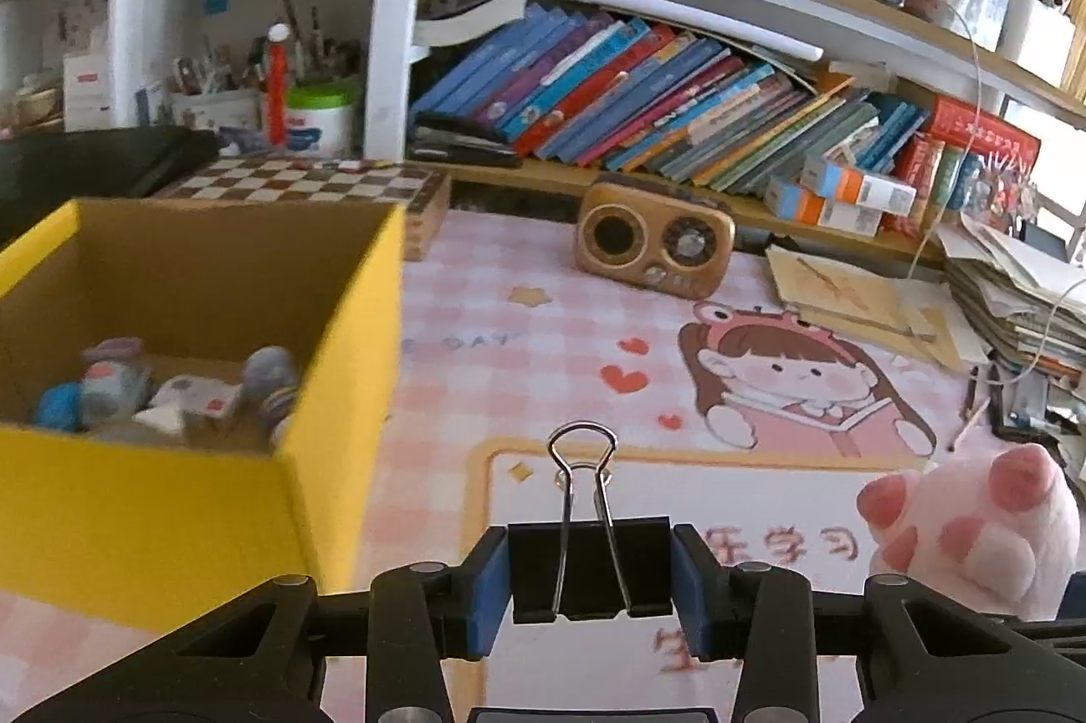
Carrying the gold retro radio to the pink plush pig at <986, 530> means a horizontal move to the right in the frame.
To reach the horizontal middle of the picture, the yellow box at <125, 534> must slide right.
Vertical direction of the gold retro radio from the pink plush pig in the frame: up
the gold retro radio is the destination; in depth from the camera, the yellow box at <125, 534> goes farther
toward the gold retro radio, the camera-relative depth direction for the pink plush pig: farther
For the gold retro radio versus the yellow box at <125, 534> in the camera frame, the vertical direction is up.
